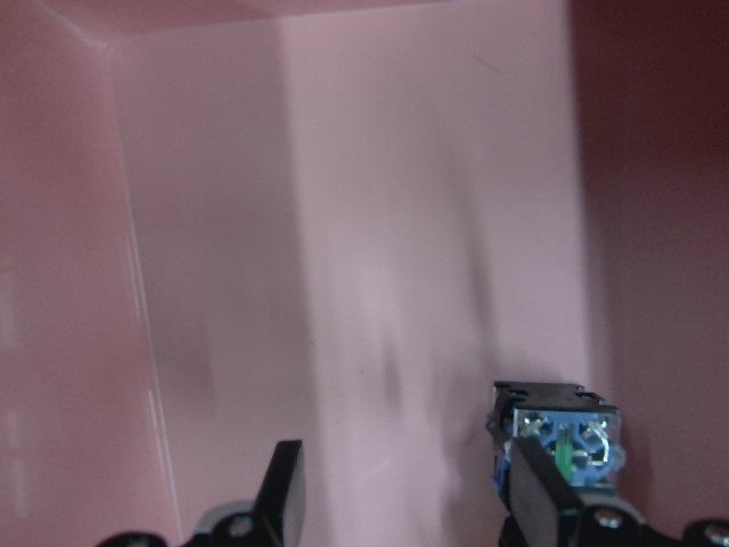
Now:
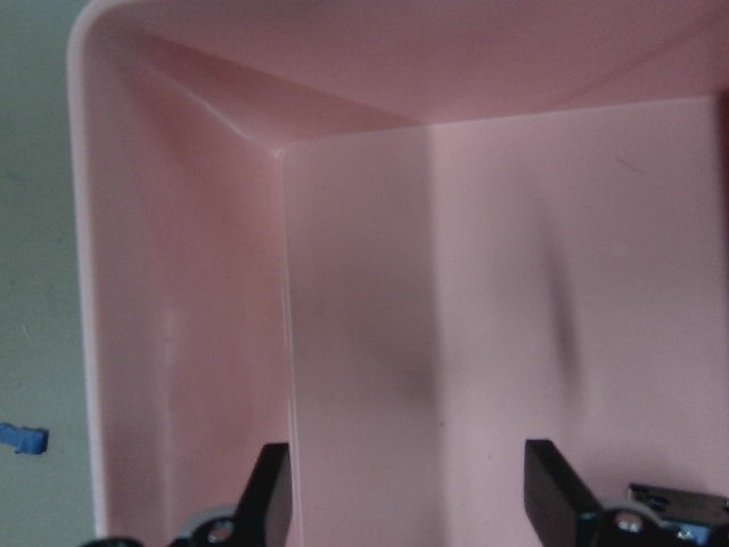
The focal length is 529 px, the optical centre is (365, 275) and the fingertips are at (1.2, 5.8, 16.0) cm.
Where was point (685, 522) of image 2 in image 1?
[543, 409]
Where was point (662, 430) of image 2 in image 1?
[522, 328]
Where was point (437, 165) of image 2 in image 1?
[292, 65]
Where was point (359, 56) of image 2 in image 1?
out of view
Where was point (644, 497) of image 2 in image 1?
[506, 391]
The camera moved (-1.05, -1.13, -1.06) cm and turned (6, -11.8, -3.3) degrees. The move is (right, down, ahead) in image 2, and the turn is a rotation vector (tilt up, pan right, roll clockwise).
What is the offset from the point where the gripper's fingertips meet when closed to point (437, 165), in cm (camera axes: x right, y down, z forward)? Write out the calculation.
In image 1: (292, 65)
Lens distortion: small
With the camera's turn undone = (292, 65) rotated by (-6, 11.8, 3.3) degrees = (412, 127)
Shift in y = 127 - 165 = -38 px
Pixels from centre = 127 - 275 = -148 px
Depth = (focal length * move down - pixels from centre * move ahead) / shift = (529 * (-1.13) - (-148) * (-1.06)) / (-38) = (-597.77 - 156.88) / (-38) = -754.65 / (-38) = 19.9 cm
Right of the camera = (x - centre x) * depth / focal length = (437 - 365) * 19.9 / 529 = 2.7 cm
Down from the camera = (y - centre y) * depth / focal length = (165 - 275) * 19.9 / 529 = -4.1 cm
From the fingertips = (right, down, depth) - fingertips = (2.7, -4.1, 19.9) - (1.2, 5.8, 16.0) = (1.5, -9.9, 3.9) cm
Would closing now pinch that exact spot? no
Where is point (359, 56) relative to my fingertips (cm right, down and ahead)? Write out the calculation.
In image 1: out of view, so can't triangulate
Depth: about 14.2 cm
Right of the camera = (x - centre x) * depth / focal length = (359 - 365) * 14.2 / 529 = -0.2 cm
Down from the camera = (y - centre y) * depth / focal length = (56 - 275) * 14.2 / 529 = -5.9 cm
From the fingertips = (right, down, depth) - fingertips = (-0.2, -5.9, 14.2) - (1.2, 5.8, 16.0) = (-1.4, -11.7, -1.8) cm
Would closing now pinch that exact spot? no
